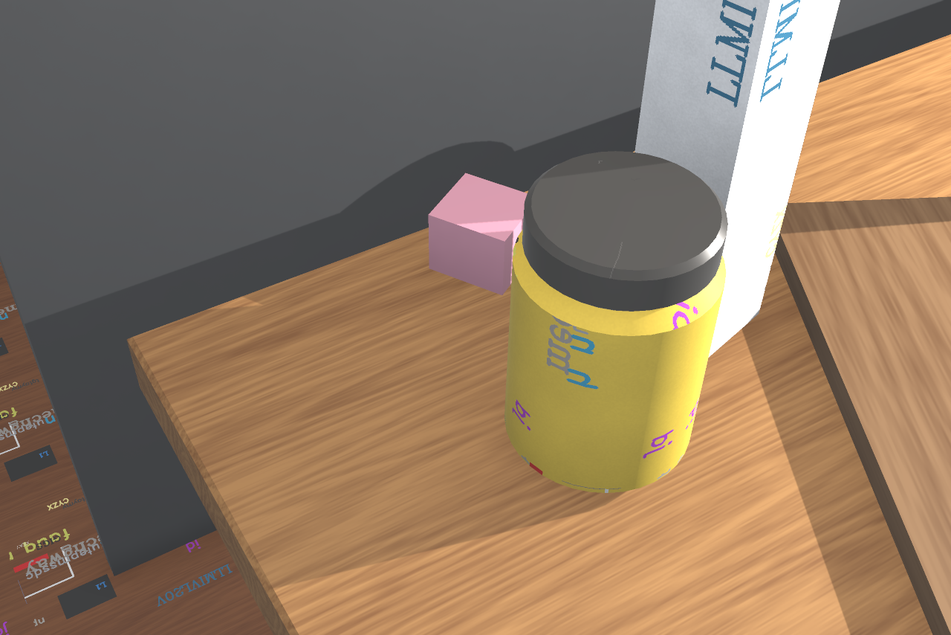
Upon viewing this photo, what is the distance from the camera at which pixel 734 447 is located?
0.39 m

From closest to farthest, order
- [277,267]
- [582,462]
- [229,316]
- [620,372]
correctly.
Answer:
[620,372] < [582,462] < [229,316] < [277,267]

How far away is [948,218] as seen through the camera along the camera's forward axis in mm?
458

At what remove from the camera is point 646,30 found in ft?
3.23

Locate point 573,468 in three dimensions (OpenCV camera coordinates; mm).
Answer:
(31, 47, 357)

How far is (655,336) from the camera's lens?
0.32 m

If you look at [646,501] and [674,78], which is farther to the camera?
[646,501]

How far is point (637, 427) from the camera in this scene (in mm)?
342

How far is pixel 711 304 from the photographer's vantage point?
1.060ft

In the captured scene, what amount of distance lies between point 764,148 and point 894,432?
105 mm

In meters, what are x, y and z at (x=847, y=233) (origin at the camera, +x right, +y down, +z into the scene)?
(0.146, -0.033, 0.451)

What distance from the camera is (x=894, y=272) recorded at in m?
0.43

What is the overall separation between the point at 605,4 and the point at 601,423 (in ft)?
2.19

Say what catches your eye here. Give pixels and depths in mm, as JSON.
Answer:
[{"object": "block", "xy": [476, 233], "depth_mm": 422}]

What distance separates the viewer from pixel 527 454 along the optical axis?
1.207 feet

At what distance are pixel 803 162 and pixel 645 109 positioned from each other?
0.17 m

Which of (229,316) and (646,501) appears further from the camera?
(229,316)

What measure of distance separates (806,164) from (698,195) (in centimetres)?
19.3
